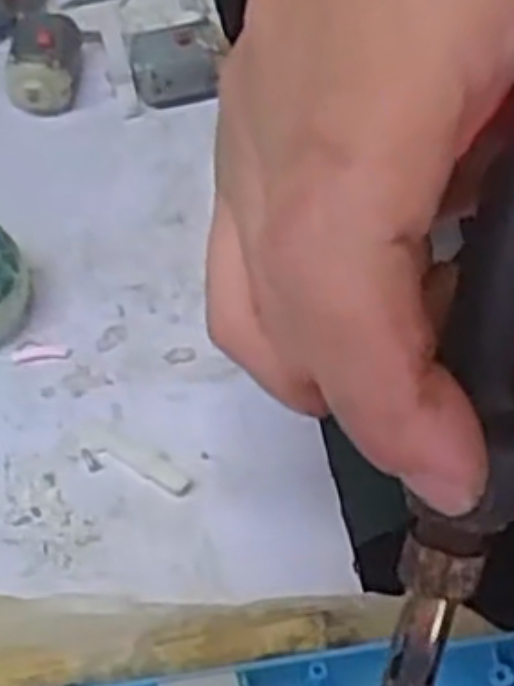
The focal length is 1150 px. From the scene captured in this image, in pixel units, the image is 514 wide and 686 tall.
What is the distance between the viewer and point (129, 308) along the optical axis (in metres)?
0.308

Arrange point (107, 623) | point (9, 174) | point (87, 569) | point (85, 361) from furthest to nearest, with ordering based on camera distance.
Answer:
point (9, 174) → point (85, 361) → point (87, 569) → point (107, 623)

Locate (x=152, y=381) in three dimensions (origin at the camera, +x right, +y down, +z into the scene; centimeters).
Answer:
(-2.7, 1.0, 29.6)

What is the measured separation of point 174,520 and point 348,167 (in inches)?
5.53

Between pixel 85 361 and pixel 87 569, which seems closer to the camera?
pixel 87 569

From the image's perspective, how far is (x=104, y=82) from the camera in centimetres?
34.6

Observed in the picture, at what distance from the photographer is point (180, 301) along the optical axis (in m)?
0.311

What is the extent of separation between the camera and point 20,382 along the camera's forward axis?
29.3 centimetres

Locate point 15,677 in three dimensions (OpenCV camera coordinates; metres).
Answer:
(-0.045, 0.063, 0.209)

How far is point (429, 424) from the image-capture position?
15.9 centimetres

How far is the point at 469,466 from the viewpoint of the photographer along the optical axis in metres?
0.162

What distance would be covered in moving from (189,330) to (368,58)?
0.154 meters

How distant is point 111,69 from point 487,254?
0.644 feet

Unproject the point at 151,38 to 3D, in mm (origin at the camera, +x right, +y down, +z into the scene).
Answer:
(-31, -87, 346)

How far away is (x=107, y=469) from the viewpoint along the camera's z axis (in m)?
0.279

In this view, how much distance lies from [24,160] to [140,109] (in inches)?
1.45

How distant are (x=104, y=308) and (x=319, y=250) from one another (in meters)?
0.161

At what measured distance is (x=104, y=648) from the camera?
0.213m

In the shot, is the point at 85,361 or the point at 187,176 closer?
the point at 85,361

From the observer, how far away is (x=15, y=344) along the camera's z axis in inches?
11.72

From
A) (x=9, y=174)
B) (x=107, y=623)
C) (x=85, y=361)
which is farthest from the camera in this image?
(x=9, y=174)

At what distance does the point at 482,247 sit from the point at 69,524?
0.446 feet

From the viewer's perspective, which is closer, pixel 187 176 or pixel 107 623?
pixel 107 623
